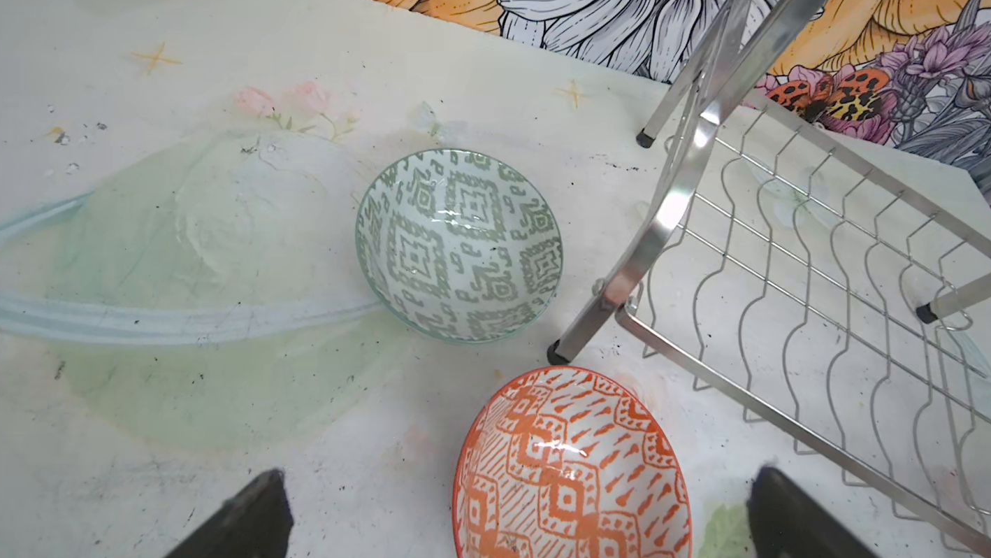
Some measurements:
> From the tips of the fingers, how far forward along the approach axis is the grey-green patterned ceramic bowl near (x=457, y=224)?
approx. 225 mm
> Robot, how far are your fingertips from the faint yellow cross near (x=154, y=59)?
approx. 379 mm
> Relative to my fingertips, how far to the side is the grey-green patterned ceramic bowl near (x=457, y=224)?
left: 40 mm
> What's the approach distance from the fingertips to the orange-and-white patterned ceramic bowl near (x=573, y=521)?
approx. 99 mm
> Is the orange-and-white patterned ceramic bowl near (x=573, y=521) located on the left relative to the gripper in this image? Answer yes or no.
no
